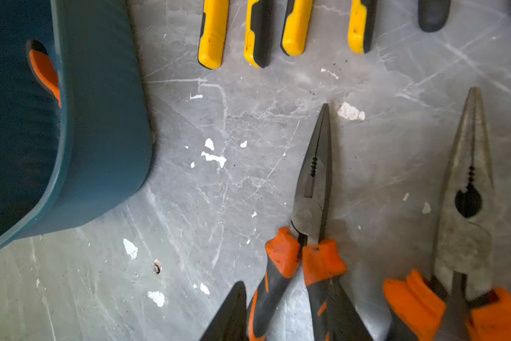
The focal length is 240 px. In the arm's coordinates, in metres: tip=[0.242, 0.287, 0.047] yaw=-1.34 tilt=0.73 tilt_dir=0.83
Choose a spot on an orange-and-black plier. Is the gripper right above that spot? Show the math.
Orange-and-black plier: at (299, 244)
Where the gripper would land: (304, 276)
Gap right in the image ~ -0.004 m
Gap up in the image ~ 0.013 m
Image right, in the arm's axes = (cos(yaw), sin(yaw)) = (cos(-1.34), sin(-1.34)) = (0.229, -0.973)
Image up, in the arm's axes = (-sin(yaw), cos(yaw)) = (0.973, 0.229)
Move = gap right * image right + gap up * image up = -0.004 * (0.229, -0.973) + 0.013 * (0.973, 0.229) = (0.012, 0.007) m
New position = tip + move = (0.242, 0.287) + (0.012, 0.007) = (0.254, 0.294) m
Length of the move = sqrt(0.012**2 + 0.007**2) = 0.014 m
Lined up (within 0.02 m)? 0.014 < 0.02, so yes
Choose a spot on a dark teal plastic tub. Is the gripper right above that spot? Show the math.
Dark teal plastic tub: at (50, 140)
Where the gripper would land: (304, 276)
Gap right in the image ~ -0.296 m
Gap up in the image ~ 0.088 m
Image right, in the arm's axes = (cos(yaw), sin(yaw)) = (cos(-1.34), sin(-1.34)) = (0.229, -0.973)
Image up, in the arm's axes = (-sin(yaw), cos(yaw)) = (0.973, 0.229)
Move = gap right * image right + gap up * image up = -0.296 * (0.229, -0.973) + 0.088 * (0.973, 0.229) = (0.018, 0.308) m
New position = tip + move = (0.242, 0.287) + (0.018, 0.308) = (0.260, 0.595) m
Length of the move = sqrt(0.018**2 + 0.308**2) = 0.309 m
Lined up (within 0.02 m)? 0.309 >= 0.02, so no
